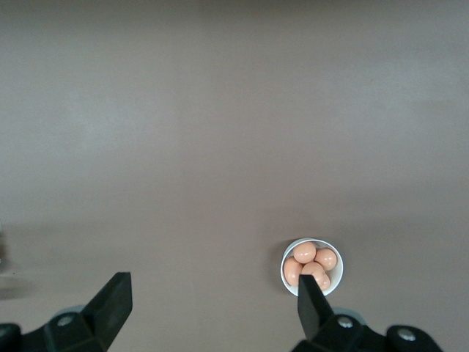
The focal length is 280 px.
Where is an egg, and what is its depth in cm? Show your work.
Location: (305, 251)
Endpoints: (294, 258), (315, 247)
Span in pixels = √((315 − 294)² + (258 − 247)²) = 24 px
True span ≈ 4.4 cm
Depth = focal length × true span ÷ span in pixels = 280 × 4.4 ÷ 24 = 51.3 cm
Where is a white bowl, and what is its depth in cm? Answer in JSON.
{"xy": [334, 274], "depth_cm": 53.5}
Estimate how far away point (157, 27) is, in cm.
52.0
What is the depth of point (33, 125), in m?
0.541
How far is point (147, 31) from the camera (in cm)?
52.1
